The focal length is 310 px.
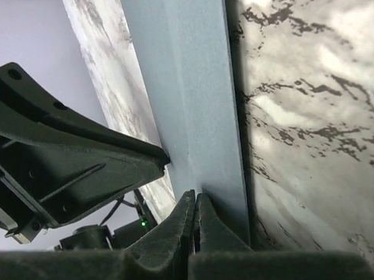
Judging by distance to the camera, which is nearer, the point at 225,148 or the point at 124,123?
the point at 225,148

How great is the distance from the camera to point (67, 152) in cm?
18.6

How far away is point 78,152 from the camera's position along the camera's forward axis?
18.5cm

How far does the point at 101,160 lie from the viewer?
0.187 metres

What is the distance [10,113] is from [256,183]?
0.156 metres

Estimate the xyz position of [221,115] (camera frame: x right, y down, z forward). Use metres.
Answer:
(0.011, -0.008, 0.097)

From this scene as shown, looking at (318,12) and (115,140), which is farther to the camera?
(115,140)

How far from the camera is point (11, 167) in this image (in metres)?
0.186

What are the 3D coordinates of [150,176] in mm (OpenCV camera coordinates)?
(-23, 23, 190)

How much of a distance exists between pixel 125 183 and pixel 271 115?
13.8 centimetres

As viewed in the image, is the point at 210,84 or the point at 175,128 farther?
the point at 175,128

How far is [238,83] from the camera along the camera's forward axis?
8.3 cm

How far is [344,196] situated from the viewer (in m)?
0.058

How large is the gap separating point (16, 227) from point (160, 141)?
0.105m

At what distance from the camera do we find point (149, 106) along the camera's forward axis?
0.204 m

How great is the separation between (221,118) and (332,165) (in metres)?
0.044

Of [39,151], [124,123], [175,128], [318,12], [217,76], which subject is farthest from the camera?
[124,123]

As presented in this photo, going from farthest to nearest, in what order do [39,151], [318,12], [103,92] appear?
[103,92] → [39,151] → [318,12]

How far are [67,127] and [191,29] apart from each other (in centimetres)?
13.2

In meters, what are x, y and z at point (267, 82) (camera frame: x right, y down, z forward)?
(0.019, -0.013, 0.070)

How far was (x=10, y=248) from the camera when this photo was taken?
0.722m

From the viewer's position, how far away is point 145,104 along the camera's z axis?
21.5cm

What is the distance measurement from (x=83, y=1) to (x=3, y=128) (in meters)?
0.188
